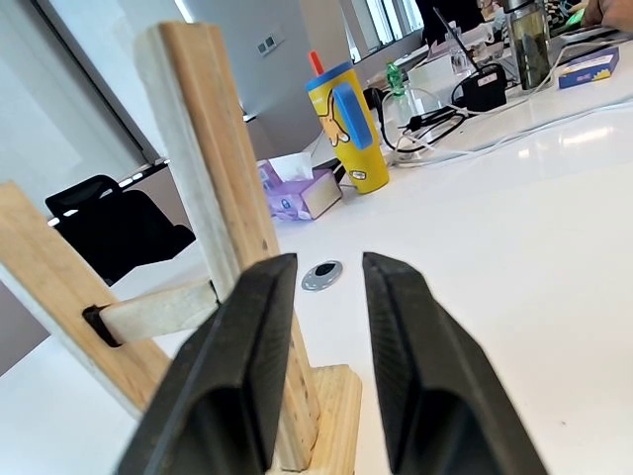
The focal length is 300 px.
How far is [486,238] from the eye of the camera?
30.0cm

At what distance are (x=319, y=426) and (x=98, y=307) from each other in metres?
0.159

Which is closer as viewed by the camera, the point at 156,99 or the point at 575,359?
the point at 156,99

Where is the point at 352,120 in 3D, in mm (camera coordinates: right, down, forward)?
(49, -209, 477)

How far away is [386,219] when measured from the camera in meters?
0.433

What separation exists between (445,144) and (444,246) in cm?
34.1

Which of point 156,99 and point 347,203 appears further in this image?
point 347,203

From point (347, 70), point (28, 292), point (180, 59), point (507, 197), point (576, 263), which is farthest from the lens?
point (347, 70)

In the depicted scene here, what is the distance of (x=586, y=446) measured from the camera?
0.141 meters

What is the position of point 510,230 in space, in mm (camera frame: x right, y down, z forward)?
(184, -21, 294)

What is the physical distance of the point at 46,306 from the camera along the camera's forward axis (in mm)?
176

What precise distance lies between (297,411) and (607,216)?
0.295 m

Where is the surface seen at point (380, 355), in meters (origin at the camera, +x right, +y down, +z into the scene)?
(0.015, 0.026, 0.075)

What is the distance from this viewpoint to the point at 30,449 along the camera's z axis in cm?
34.9

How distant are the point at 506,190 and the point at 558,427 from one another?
27.7 centimetres

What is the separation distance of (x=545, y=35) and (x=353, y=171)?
17.16 inches

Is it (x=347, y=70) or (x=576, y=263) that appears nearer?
(x=576, y=263)

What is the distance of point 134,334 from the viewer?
0.600 feet

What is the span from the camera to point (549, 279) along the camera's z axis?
0.747ft

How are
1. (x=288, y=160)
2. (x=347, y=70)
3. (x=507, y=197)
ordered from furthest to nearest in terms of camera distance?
(x=288, y=160) > (x=347, y=70) > (x=507, y=197)

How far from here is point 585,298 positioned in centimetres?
20.3

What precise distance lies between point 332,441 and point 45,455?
1.218 ft

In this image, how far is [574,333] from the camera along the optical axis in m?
0.187
